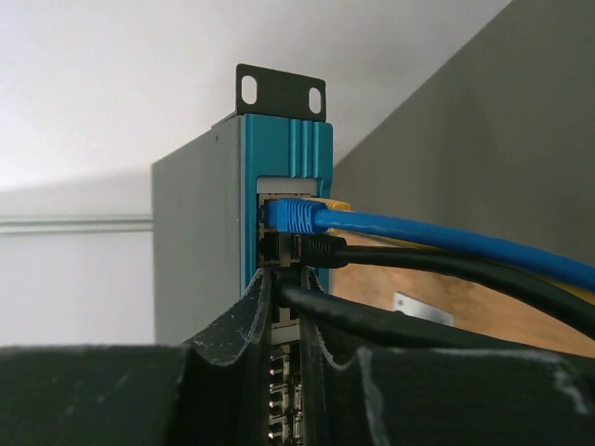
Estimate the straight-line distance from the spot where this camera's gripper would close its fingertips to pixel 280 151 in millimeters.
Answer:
52

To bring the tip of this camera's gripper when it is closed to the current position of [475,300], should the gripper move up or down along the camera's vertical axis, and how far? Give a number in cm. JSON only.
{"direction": "down", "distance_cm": 6.0}

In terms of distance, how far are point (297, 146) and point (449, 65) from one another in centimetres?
36.3

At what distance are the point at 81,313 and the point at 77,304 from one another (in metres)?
0.019

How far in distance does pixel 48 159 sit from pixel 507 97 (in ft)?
1.876

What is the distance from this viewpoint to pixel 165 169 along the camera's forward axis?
32.2 cm

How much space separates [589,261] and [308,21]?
0.328m

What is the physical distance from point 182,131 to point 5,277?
1.506 ft

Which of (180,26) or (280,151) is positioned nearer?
(280,151)

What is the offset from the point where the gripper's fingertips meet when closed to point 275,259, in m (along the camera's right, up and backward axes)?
(-0.006, 0.006, -0.008)

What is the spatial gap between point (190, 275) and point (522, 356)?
0.225m

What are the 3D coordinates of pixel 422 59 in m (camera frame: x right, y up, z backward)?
(0.147, 0.196, -0.425)

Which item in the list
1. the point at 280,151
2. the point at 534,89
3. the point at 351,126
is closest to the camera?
the point at 280,151

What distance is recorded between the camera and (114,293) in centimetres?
71.5

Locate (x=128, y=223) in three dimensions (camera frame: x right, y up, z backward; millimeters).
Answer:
(-346, 5, -745)

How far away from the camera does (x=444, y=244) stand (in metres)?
0.097

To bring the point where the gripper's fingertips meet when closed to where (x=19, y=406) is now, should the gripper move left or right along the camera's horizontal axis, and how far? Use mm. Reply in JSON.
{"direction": "left", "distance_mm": 20}

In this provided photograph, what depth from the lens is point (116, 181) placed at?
59.2 cm

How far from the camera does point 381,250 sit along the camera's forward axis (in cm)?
11.6

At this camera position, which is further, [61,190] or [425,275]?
[61,190]

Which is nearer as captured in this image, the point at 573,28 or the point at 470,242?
the point at 470,242

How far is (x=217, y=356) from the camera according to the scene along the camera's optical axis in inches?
2.62

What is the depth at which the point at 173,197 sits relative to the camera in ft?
0.938

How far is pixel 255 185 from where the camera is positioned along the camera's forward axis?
149mm

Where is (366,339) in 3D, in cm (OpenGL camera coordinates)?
(1.5, -2.5, -8.0)

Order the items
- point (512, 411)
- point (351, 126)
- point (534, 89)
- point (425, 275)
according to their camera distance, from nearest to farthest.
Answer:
1. point (512, 411)
2. point (534, 89)
3. point (425, 275)
4. point (351, 126)

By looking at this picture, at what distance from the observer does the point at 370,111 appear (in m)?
0.516
